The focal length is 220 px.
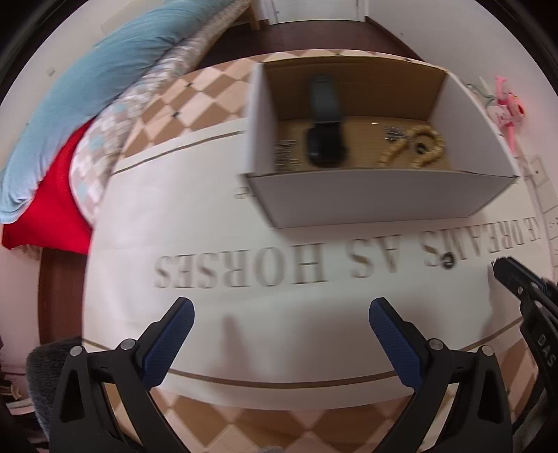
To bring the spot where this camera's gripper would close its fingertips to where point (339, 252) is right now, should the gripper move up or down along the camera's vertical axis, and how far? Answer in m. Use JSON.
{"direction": "up", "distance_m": 0.023}

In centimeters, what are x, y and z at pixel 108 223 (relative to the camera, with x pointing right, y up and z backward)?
(-21.2, 1.6, -20.1)

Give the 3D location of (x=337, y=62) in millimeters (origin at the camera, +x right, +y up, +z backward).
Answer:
(47, 142, -126)

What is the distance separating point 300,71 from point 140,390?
215mm

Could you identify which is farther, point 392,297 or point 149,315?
point 149,315

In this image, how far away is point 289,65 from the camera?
133mm

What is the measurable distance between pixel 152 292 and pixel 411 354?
0.636 feet

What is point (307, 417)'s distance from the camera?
0.114 metres

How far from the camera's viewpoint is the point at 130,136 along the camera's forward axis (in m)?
0.249

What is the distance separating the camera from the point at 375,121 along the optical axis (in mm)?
177

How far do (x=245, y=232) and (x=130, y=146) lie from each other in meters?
0.246

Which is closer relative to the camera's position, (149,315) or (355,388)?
(355,388)

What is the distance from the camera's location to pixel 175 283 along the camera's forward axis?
0.531ft

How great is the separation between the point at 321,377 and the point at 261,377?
43mm

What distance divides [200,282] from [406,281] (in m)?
0.156

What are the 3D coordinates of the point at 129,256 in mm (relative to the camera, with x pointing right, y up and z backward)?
(-155, -20, -180)

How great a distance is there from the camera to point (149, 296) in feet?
0.533

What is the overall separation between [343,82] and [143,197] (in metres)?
0.232

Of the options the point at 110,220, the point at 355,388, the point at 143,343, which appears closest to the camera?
the point at 143,343

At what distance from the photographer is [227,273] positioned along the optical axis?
158mm

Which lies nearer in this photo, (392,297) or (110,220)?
(392,297)

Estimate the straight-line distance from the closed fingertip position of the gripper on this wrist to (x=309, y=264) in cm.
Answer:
3.2

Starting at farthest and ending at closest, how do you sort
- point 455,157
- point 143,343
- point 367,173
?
point 455,157, point 367,173, point 143,343

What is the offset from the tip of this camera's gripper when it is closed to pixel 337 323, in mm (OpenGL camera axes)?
(39, -25, -3)

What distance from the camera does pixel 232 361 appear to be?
136mm

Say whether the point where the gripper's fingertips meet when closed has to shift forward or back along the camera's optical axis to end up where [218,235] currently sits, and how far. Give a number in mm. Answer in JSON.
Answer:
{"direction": "forward", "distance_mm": 38}

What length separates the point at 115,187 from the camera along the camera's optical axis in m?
0.218
